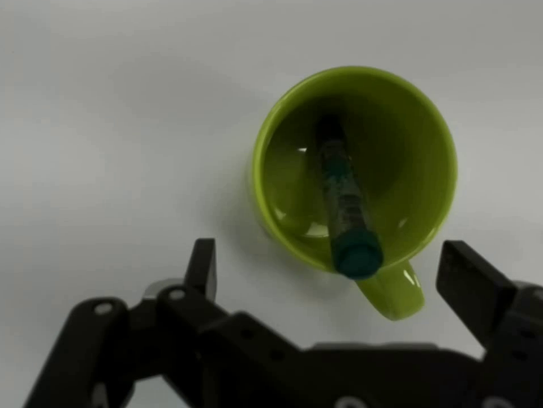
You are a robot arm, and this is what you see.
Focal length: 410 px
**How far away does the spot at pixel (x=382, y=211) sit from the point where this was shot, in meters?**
about 0.225 m

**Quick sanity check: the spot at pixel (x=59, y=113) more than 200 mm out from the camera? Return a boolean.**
true

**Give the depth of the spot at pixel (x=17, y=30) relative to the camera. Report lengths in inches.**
about 9.6 in

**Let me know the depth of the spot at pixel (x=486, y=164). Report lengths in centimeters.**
about 27.4 cm

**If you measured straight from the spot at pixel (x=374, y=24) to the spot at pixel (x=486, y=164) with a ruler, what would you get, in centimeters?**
about 11.5 cm

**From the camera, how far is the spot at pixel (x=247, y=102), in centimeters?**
about 25.9 cm

